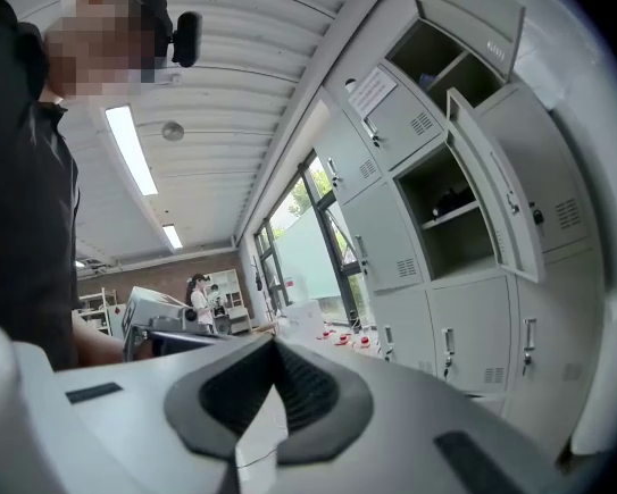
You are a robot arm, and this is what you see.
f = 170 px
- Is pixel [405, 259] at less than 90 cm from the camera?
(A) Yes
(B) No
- (A) Yes
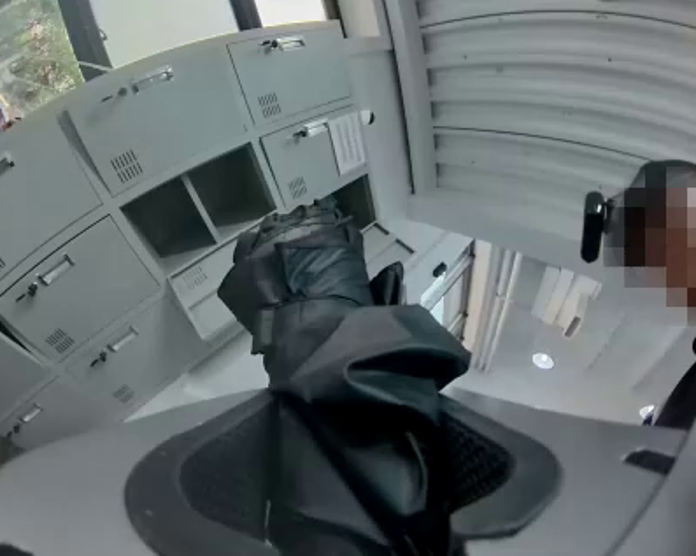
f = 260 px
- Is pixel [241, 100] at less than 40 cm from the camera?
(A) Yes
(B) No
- (B) No
